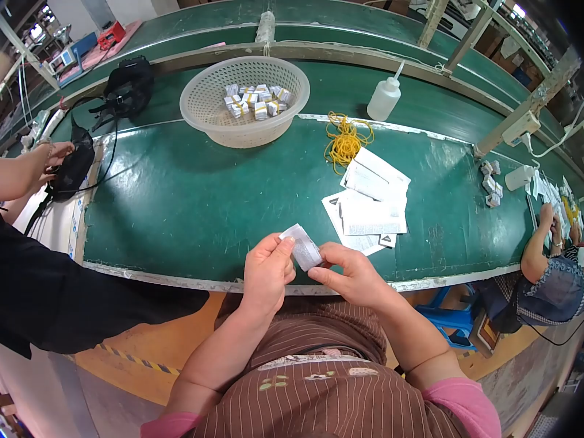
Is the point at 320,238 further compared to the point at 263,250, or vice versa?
the point at 320,238

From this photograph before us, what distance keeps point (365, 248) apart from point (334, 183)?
0.504 feet

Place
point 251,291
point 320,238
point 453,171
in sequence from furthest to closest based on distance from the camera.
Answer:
1. point 453,171
2. point 320,238
3. point 251,291

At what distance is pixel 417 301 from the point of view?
1.140 m

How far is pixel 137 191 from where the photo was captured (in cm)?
45.0

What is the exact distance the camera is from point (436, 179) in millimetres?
498

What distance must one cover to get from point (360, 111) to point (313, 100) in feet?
0.439

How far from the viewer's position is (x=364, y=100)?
55.9 centimetres

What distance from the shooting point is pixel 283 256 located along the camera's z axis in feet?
0.986

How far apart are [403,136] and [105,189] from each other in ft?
2.684

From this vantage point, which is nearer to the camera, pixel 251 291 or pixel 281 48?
pixel 251 291

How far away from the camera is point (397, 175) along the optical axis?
0.483 m

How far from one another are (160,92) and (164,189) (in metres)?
0.344

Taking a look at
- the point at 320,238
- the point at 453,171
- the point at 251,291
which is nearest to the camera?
the point at 251,291

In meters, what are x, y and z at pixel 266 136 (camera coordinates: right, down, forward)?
(-0.055, -0.180, 0.468)

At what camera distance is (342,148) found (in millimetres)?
477

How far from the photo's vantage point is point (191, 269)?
420mm

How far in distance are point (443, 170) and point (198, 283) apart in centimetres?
66.5

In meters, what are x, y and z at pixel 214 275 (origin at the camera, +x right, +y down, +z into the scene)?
(-0.152, 0.111, 0.419)

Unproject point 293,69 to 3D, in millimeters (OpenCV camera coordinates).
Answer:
(10, -349, 442)

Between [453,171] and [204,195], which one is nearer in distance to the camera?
[204,195]

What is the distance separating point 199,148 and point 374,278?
460mm

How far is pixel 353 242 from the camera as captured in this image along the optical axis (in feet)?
1.468
